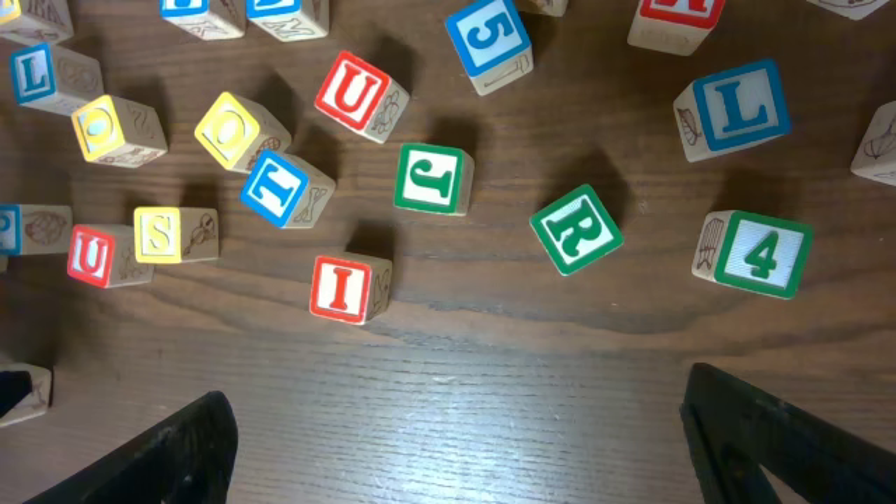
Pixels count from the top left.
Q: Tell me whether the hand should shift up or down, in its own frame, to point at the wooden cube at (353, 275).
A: down
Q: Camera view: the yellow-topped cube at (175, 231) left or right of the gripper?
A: left
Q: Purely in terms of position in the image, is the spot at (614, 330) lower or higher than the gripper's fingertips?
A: higher
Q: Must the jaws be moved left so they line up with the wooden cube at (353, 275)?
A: yes
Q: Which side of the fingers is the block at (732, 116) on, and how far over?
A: right by 11.4 centimetres
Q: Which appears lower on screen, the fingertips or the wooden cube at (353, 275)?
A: the fingertips
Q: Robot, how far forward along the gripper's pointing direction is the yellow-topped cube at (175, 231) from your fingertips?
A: 14.9 centimetres
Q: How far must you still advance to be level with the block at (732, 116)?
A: 11.3 centimetres
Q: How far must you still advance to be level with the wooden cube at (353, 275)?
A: 12.1 centimetres
